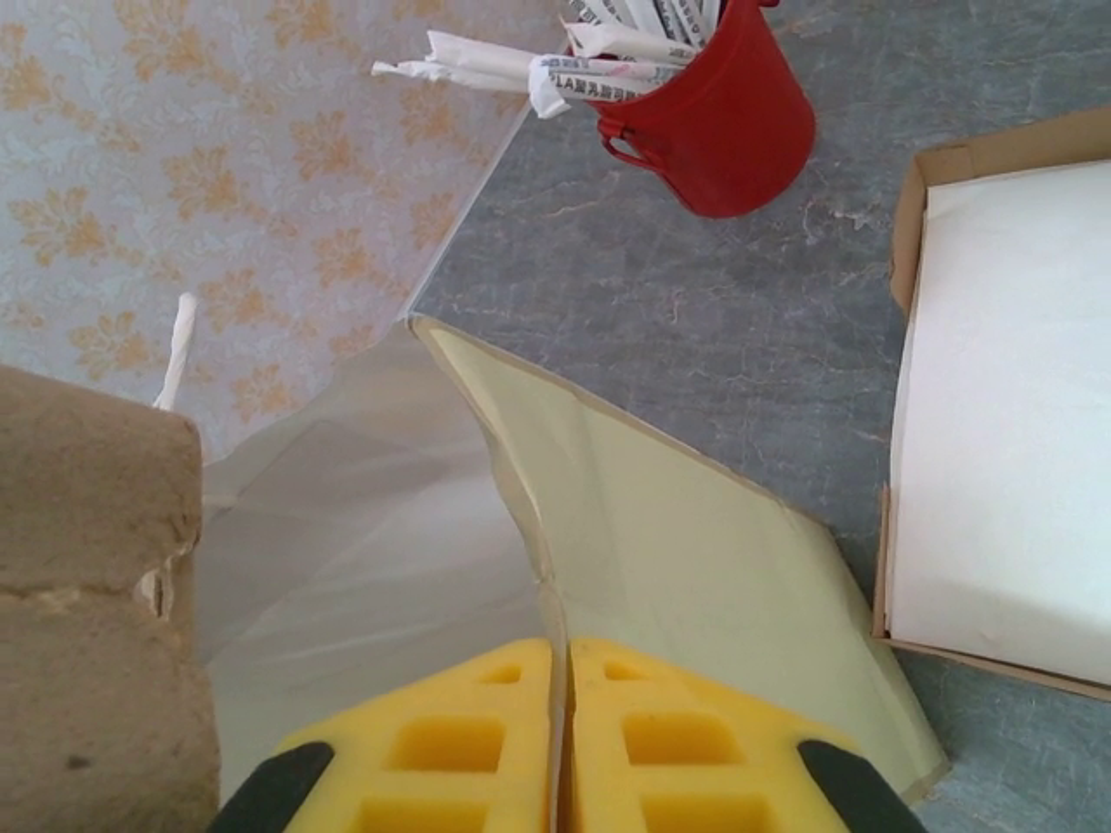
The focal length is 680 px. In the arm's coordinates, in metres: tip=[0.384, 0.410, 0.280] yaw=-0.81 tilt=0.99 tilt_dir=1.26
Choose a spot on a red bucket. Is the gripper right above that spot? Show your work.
Red bucket: at (726, 131)
Spot straight below the gripper: (915, 672)
Gap right in the image: about -0.031 m
Gap up in the image: about 0.255 m
Image right, in the arm's axes = (cos(yaw), sin(yaw)) = (cos(-0.81), sin(-0.81)) = (0.689, -0.724)
Image up, in the arm's axes = (-sin(yaw), cos(yaw)) = (0.724, 0.689)
Move = gap right * image right + gap up * image up = -0.031 * (0.689, -0.724) + 0.255 * (0.724, 0.689) = (0.163, 0.198) m
Target = tip + move = (0.384, 0.410) + (0.163, 0.198) = (0.547, 0.608) m
Distance to move = sqrt(0.163^2 + 0.198^2) = 0.256 m
Lined up (within 0.02 m)? 0.256 >= 0.02, so no
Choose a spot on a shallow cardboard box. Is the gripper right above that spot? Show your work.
Shallow cardboard box: at (1078, 137)
Spot straight below the gripper: (915, 672)
Gap right in the image: about 0.101 m
Gap up in the image: about 0.196 m
Image right, in the arm's axes = (cos(yaw), sin(yaw)) = (cos(-0.81), sin(-0.81)) = (0.689, -0.724)
Image up, in the arm's axes = (-sin(yaw), cos(yaw)) = (0.724, 0.689)
Move = gap right * image right + gap up * image up = 0.101 * (0.689, -0.724) + 0.196 * (0.724, 0.689) = (0.211, 0.062) m
Target = tip + move = (0.384, 0.410) + (0.211, 0.062) = (0.595, 0.472) m
Distance to move = sqrt(0.211^2 + 0.062^2) = 0.220 m
Lined up (within 0.02 m)? 0.220 >= 0.02, so no
